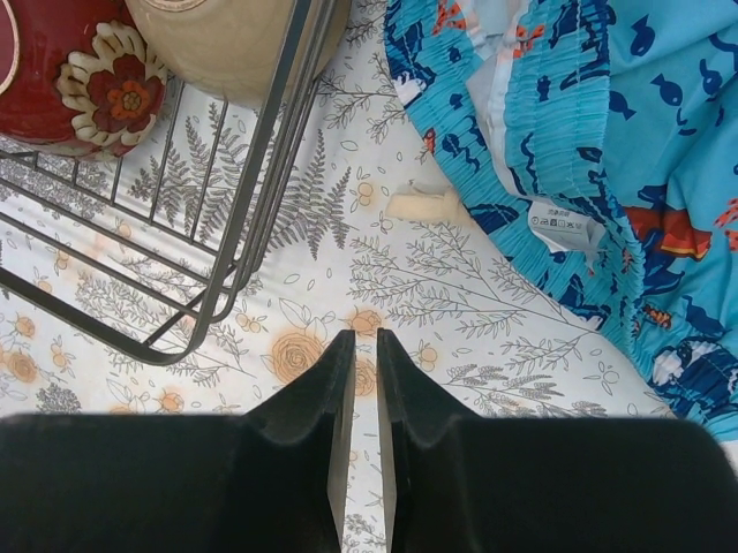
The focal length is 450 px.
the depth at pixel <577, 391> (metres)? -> about 0.269 metres
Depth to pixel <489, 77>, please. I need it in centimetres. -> about 20.6 centimetres
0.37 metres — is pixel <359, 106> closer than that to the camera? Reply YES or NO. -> YES
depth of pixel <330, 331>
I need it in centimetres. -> about 29.8 centimetres
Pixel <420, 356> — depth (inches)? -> about 11.3 inches
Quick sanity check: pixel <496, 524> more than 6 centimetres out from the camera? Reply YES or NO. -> NO
